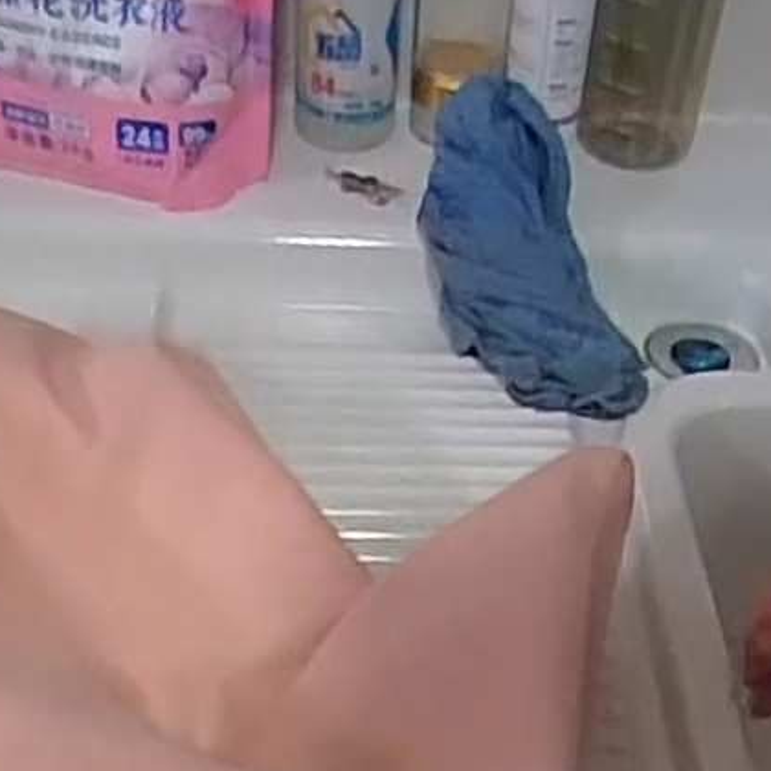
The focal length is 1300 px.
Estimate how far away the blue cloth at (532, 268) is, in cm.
69.5
